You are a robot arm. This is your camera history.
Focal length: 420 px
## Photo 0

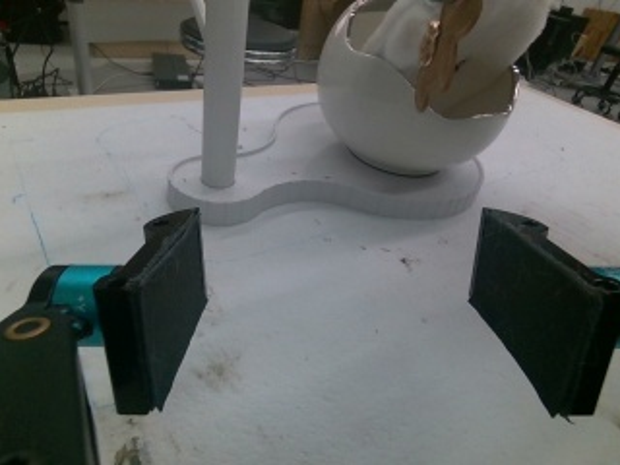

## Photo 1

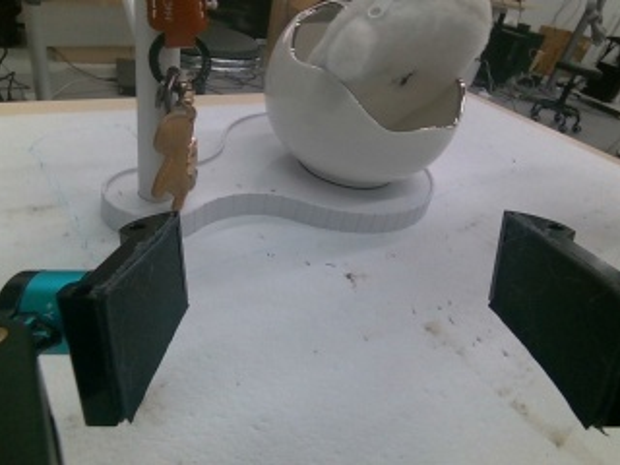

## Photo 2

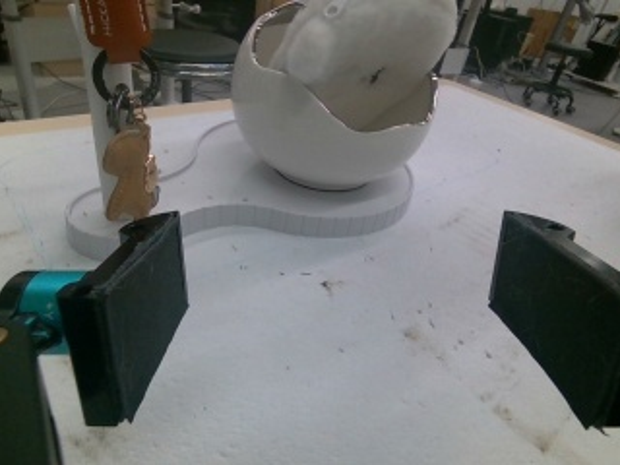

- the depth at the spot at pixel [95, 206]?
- 23.5cm
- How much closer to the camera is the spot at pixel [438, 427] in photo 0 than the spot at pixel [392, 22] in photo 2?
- 5.8cm
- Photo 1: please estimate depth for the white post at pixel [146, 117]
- 21.1cm
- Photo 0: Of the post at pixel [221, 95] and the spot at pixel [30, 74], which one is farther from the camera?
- the spot at pixel [30, 74]
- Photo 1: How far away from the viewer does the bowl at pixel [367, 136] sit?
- 24.6cm
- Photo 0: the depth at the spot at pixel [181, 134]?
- 32.2cm
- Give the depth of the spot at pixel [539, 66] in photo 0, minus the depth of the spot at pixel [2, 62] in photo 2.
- 139.1cm
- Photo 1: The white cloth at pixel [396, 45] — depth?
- 22.9cm
